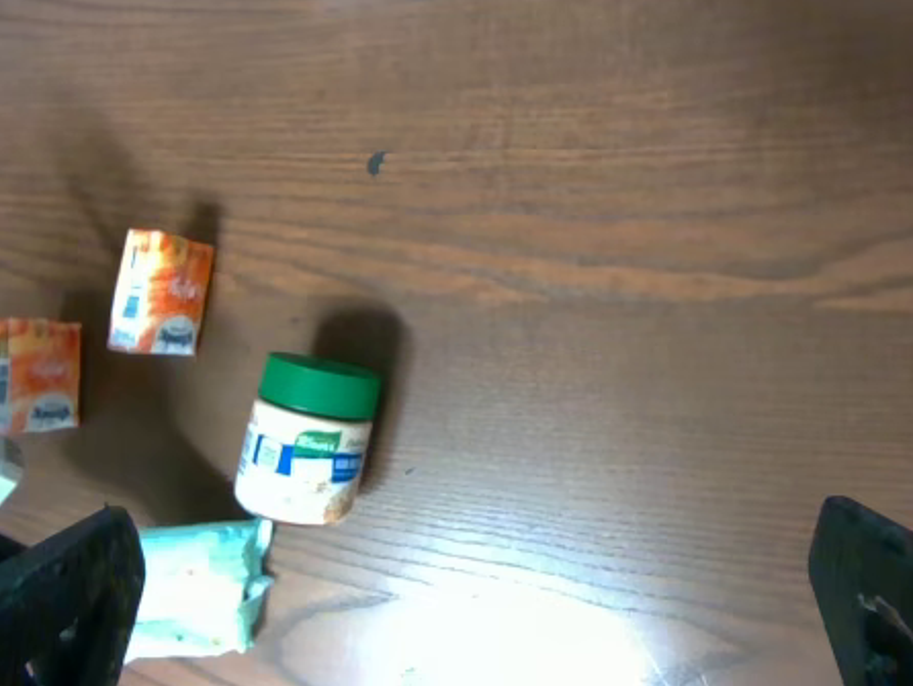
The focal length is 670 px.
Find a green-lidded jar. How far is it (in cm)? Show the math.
Location: (318, 394)
Endpoints: (287, 520), (325, 361)
Size in the image = √((325 − 287)² + (520 − 361)²) = 163 px
True size ≈ 8.6 cm
Depth = focal length × true size / size in the image = 670 × 8.6 / 163 = 35.3 cm
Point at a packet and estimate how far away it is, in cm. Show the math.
Location: (158, 302)
Endpoints: (149, 352), (171, 236)
Size in the image = √((171 − 149)² + (352 − 236)²) = 118 px
True size ≈ 7.3 cm
Depth = focal length × true size / size in the image = 670 × 7.3 / 118 = 41.4 cm
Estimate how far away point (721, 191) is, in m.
0.359
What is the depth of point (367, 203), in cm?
41.7
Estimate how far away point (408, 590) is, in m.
0.392
